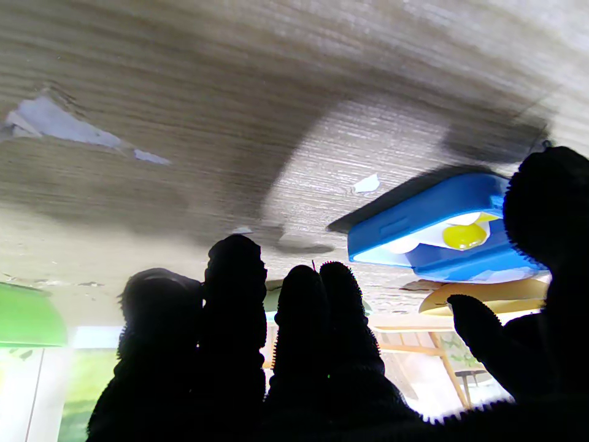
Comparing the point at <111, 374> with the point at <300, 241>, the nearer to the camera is the point at <300, 241>.
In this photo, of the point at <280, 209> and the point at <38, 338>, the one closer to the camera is the point at <280, 209>.
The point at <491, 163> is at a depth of 0.095 m.
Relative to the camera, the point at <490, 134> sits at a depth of 0.082 m.
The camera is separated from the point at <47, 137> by 0.079 m.
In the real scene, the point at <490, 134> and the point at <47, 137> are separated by 0.107 m, point to point.
